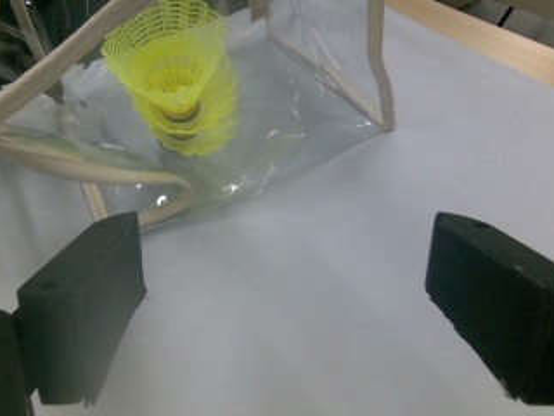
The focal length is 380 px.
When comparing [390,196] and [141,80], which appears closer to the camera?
[141,80]

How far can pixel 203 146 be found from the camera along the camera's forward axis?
0.251m

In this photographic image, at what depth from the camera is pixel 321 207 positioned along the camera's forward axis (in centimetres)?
27.2

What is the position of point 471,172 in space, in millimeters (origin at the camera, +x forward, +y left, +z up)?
(287, -143, 26)

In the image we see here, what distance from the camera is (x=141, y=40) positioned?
0.685 feet

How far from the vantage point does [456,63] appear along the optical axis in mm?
378

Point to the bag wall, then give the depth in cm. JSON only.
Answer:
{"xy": [175, 73], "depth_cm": 22.4}

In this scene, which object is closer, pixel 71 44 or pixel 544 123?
pixel 71 44

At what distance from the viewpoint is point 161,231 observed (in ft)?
0.857

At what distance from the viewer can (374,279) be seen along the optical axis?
233mm

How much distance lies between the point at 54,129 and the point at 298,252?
260 millimetres

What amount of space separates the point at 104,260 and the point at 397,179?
24.8cm

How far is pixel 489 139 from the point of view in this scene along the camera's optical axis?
1.012ft

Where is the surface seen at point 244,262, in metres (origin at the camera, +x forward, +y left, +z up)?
(0.244, 0.021, -0.036)

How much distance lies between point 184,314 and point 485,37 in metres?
0.457

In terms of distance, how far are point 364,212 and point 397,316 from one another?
7.7cm

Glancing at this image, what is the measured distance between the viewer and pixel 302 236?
25.5 centimetres

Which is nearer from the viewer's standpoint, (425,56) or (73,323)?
(73,323)
